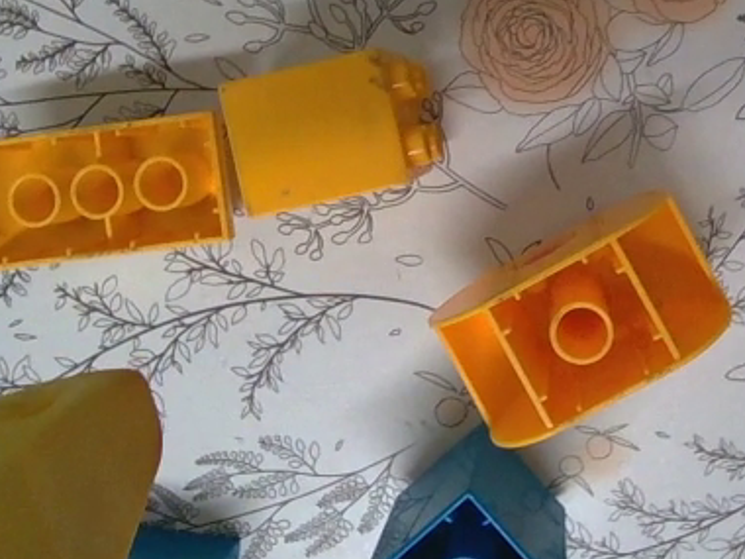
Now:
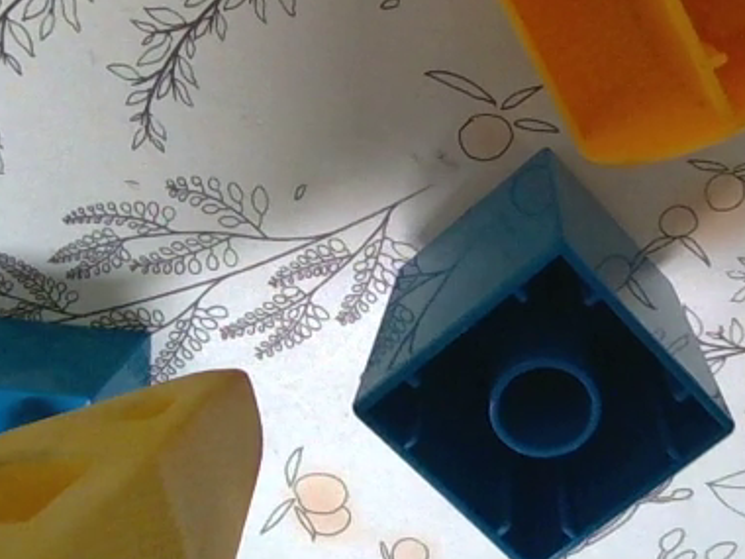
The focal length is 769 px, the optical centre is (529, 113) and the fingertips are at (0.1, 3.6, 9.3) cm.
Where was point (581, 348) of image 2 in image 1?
[486, 550]
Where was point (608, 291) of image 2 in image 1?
[494, 519]
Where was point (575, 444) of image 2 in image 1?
out of view
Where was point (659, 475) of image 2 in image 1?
out of view
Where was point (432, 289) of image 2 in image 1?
[418, 509]
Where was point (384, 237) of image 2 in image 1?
[389, 475]
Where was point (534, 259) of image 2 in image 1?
[456, 499]
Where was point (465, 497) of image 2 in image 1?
out of view
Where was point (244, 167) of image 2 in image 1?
[306, 430]
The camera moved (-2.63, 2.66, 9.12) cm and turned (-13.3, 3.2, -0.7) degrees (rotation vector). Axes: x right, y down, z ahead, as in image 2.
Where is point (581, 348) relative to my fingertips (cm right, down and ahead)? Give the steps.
Match in image 1: (486, 550)
Lens distortion: small
Without the rotation = (486, 550) rotated by (13.3, -3.2, 0.7) degrees = (445, 339)
Shift in x = 445 − 581 = -136 px
Pixels from centre = 445 − 529 = -84 px
Depth = (focal length × move right − pixels from centre × move ahead) / shift = (769 × (-2.63) − (-84) × 9.12) / (-136) = (-2022.47 − (-766.08)) / (-136) = -1256.39 / (-136) = 9.2 cm
Right of the camera = (x − centre x) × depth / focal length = (581 − 529) × 9.2 / 769 = 0.6 cm
Down from the camera = (y − centre y) × depth / focal length = (348 − 113) × 9.2 / 769 = 2.8 cm
From the fingertips = (right, down, depth) − fingertips = (0.6, 2.8, 9.2) − (0.1, 3.6, 9.3) = (0.5, -0.8, -0.1) cm
Between the fingers? yes
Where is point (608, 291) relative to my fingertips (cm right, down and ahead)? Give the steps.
Match in image 1: (494, 519)
Lens distortion: small
Without the rotation = (494, 519) rotated by (13.3, -3.2, 0.7) degrees = (452, 313)
Shift in x = 452 − 608 = -156 px
Pixels from centre = 452 − 529 = -77 px
Depth = (focal length × move right − pixels from centre × move ahead) / shift = (769 × (-2.63) − (-77) × 9.12) / (-156) = (-2022.47 − (-702.24)) / (-156) = -1320.23 / (-156) = 8.5 cm
Right of the camera = (x − centre x) × depth / focal length = (608 − 529) × 8.5 / 769 = 0.9 cm
Down from the camera = (y − centre y) × depth / focal length = (291 − 113) × 8.5 / 769 = 2.0 cm
From the fingertips = (right, down, depth) − fingertips = (0.9, 2.0, 8.5) − (0.1, 3.6, 9.3) = (0.8, -1.6, -0.8) cm
Between the fingers? maybe
